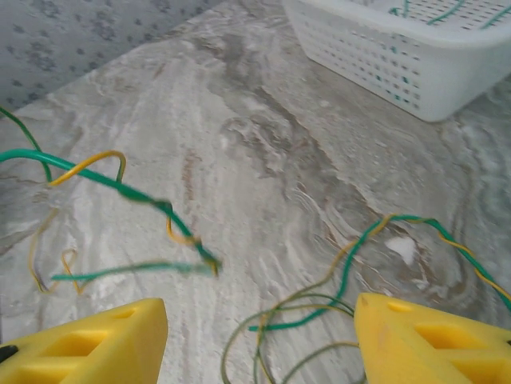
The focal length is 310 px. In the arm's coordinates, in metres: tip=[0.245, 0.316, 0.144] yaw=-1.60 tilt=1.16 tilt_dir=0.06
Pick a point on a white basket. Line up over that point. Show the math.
White basket: at (426, 68)
Spot straight below the gripper: (303, 383)
Error right in the image ≈ 0.119 m
Error up in the image ≈ 0.181 m
Image right, in the arm's axes = (cos(yaw), sin(yaw)) = (cos(-1.60), sin(-1.60)) = (-0.029, -1.000)
Image up, in the arm's axes = (-sin(yaw), cos(yaw)) = (1.000, -0.029)
Move = error right * image right + error up * image up = 0.119 * (-0.029, -1.000) + 0.181 * (1.000, -0.029) = (0.178, -0.124) m
Target = tip + move = (0.245, 0.316) + (0.178, -0.124) = (0.423, 0.192) m
Length of the move = sqrt(0.178^2 + (-0.124)^2) = 0.217 m
Lined up before the move (within 0.02 m)? 0.217 >= 0.02, so no
